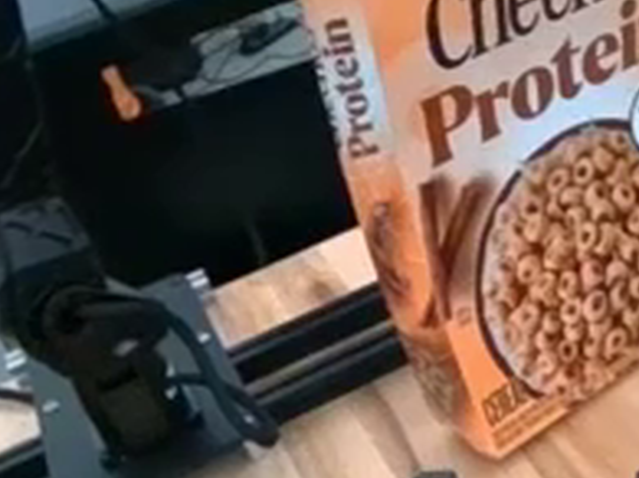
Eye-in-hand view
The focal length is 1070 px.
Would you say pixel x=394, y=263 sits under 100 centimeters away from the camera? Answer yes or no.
Yes.
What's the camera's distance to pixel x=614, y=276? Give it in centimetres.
Roughly 57.6 centimeters from the viewpoint.
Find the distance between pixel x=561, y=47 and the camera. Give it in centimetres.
51.9 centimeters.
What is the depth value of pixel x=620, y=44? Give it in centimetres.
The camera is 53.6 centimeters from pixel x=620, y=44.
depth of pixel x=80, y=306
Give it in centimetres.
Roughly 58.6 centimeters from the viewpoint.
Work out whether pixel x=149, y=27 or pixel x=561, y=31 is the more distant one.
Pixel x=149, y=27 is the more distant one.
